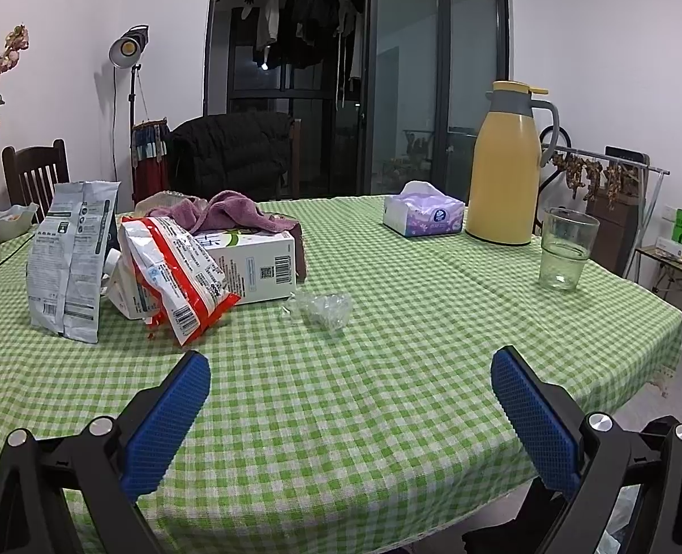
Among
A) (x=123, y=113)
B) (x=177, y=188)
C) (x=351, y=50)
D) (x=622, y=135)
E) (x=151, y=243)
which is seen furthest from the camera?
(x=351, y=50)

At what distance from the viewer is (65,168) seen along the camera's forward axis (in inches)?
37.82

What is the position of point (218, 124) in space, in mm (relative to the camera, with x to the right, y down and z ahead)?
(-470, -570, 1181)

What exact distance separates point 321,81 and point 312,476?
3908 mm

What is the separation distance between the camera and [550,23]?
1.992 m

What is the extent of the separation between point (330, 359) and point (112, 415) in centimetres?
19.1

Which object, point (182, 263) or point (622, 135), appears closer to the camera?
point (182, 263)

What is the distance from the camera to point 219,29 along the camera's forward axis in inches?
111.43

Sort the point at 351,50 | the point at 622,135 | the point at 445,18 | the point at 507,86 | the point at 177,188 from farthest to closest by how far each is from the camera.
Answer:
the point at 351,50
the point at 445,18
the point at 622,135
the point at 177,188
the point at 507,86

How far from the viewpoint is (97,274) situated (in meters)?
0.295

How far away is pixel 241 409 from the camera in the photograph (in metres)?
0.236

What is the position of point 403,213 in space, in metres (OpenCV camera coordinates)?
(0.111, -0.114, 0.612)

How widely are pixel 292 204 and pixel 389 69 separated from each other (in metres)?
1.829

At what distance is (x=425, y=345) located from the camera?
32.1 cm

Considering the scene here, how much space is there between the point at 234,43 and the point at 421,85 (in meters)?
2.153

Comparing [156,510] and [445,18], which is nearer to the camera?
[156,510]

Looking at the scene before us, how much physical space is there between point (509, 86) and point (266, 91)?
341.6 centimetres

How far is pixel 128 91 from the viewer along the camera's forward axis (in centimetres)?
148.5

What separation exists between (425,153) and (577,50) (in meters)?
1.626

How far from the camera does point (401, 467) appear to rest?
0.633 feet

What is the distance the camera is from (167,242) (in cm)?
30.0

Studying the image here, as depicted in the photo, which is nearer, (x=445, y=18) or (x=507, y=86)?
(x=507, y=86)

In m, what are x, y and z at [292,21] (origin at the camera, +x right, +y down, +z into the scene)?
(-0.461, -2.274, 2.506)
